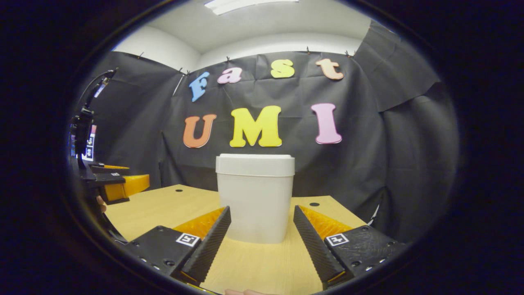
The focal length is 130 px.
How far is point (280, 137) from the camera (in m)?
0.818
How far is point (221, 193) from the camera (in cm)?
31.0
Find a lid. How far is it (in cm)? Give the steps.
Position in the image: (235, 164)
Edge pixels: (216, 164), (294, 166)
Apparent size = √((294 − 216)² + (166 − 164)²) = 78 px
True size ≈ 18.8 cm
Distance = focal length × true size / apparent size = 130 × 18.8 / 78 = 31.3 cm
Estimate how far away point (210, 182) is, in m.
0.861
